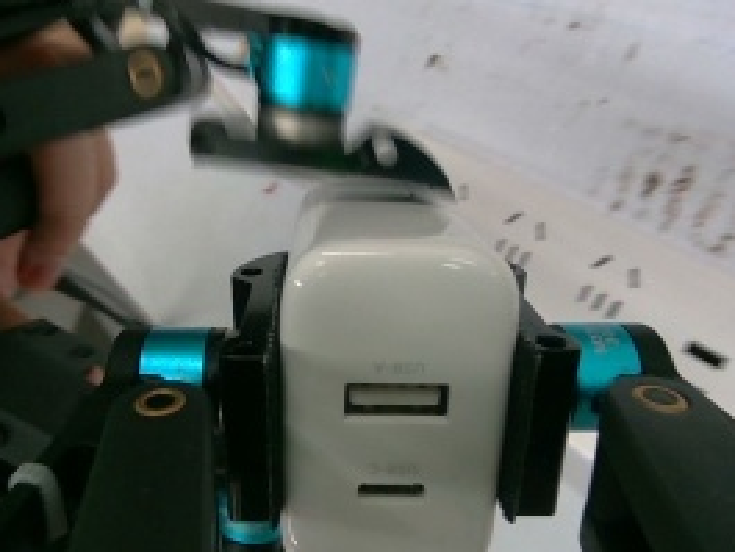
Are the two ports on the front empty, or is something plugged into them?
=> Both ports are empty, with nothing plugged in.
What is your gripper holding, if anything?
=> A white USB charger
Camera distance of the spot at pixel x=503, y=184 (mm)? Answer in JSON.
=> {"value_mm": 276}
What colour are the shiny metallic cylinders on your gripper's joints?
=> They are a bright turquoise blue.
